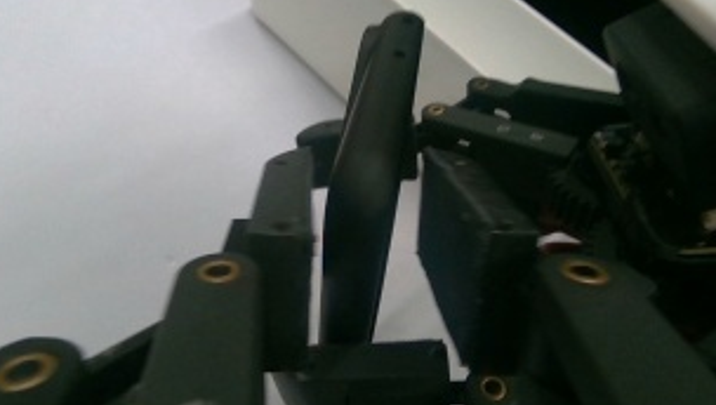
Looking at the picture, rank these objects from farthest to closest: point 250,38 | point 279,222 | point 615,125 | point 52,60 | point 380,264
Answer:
point 250,38
point 52,60
point 615,125
point 380,264
point 279,222

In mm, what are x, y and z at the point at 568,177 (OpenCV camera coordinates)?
(58, -7, 147)

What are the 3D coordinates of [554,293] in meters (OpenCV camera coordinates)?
(0.026, 0.012, 0.070)

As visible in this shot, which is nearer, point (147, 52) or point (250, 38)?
point (147, 52)

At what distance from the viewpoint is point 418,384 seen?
104mm

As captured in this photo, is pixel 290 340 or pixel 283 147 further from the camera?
pixel 283 147

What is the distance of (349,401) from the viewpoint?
0.353 ft

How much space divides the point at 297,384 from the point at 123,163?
22.4 cm

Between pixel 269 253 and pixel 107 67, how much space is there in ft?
0.970

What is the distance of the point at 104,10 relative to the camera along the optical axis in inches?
13.51

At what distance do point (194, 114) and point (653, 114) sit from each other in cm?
27.0

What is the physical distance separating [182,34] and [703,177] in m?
0.338

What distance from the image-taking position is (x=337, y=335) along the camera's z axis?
11.0 centimetres

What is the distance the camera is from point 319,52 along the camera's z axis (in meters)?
0.362

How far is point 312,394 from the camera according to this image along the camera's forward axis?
0.106m

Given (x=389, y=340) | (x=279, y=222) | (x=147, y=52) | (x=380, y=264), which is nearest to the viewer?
(x=279, y=222)

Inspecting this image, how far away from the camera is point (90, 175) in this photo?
272 millimetres

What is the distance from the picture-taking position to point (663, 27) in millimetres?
116

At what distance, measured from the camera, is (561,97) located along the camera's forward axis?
0.164 metres

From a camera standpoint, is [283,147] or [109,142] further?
[283,147]

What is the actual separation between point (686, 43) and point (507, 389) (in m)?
0.080

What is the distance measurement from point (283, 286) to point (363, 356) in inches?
1.33

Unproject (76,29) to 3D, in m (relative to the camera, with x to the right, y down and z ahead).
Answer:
(-0.190, -0.117, 0.326)
